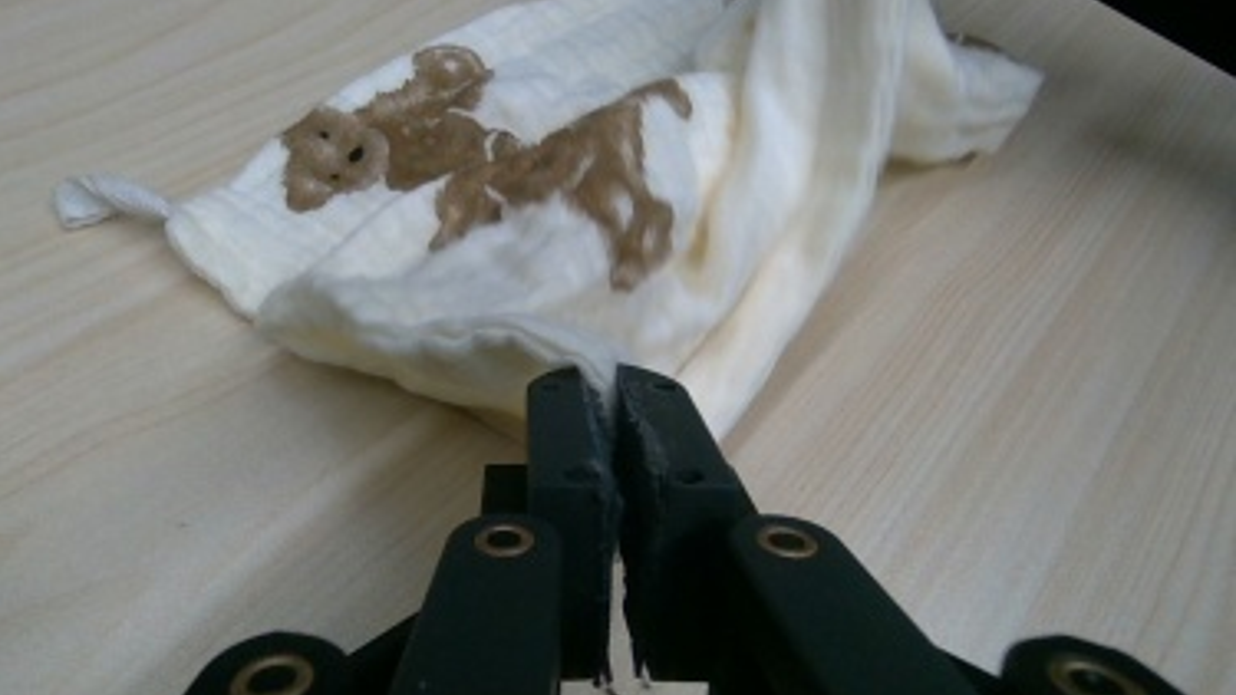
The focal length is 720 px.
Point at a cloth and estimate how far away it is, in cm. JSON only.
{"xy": [575, 192], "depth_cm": 14.7}
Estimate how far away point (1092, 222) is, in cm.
22.8
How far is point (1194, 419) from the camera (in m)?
0.192
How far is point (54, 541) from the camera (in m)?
0.131
